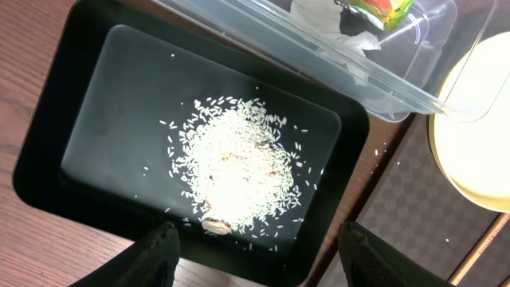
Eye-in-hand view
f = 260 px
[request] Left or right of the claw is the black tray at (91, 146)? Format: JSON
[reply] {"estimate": "left"}
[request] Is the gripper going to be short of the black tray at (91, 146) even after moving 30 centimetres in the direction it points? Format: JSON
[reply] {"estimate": false}
